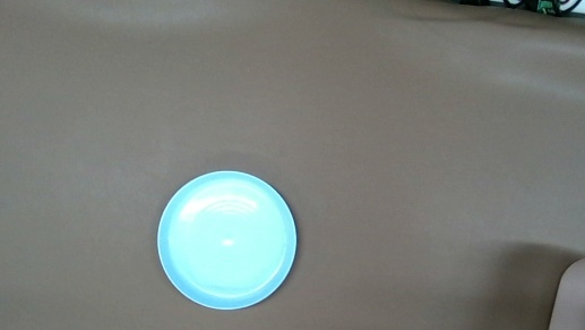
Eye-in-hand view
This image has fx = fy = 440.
Tell me the distance between the camera and the blue plate. Answer in mm. Reply in plain English. Not visible? Then just say missing. 599 mm, roughly.
